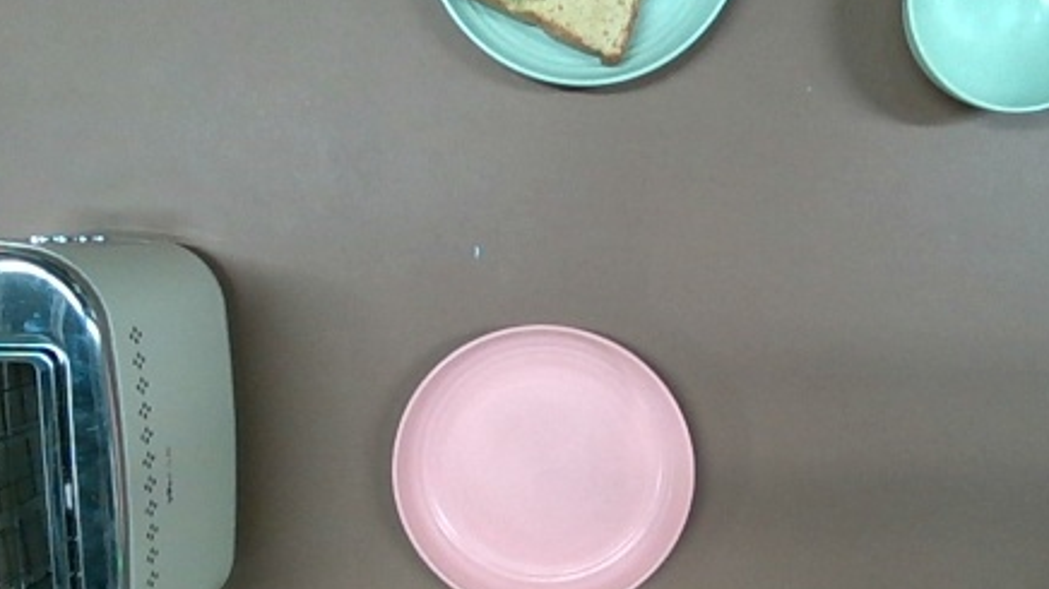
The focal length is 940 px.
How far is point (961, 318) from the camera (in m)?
0.61
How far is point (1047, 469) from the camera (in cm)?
63.0
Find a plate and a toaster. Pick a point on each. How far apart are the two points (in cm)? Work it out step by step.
Plate: pixel (544, 477), depth ≈ 63.3 cm
Toaster: pixel (68, 357), depth ≈ 44.5 cm
Gap in the image plane ≈ 23.6 cm
Depth gap = 63.3 − 44.5 = 18.8 cm
Distance = √(gap in the image plane² + depth gap²) = √(23.6² + 18.8²) = 30.2 cm
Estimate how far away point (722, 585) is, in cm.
64.6
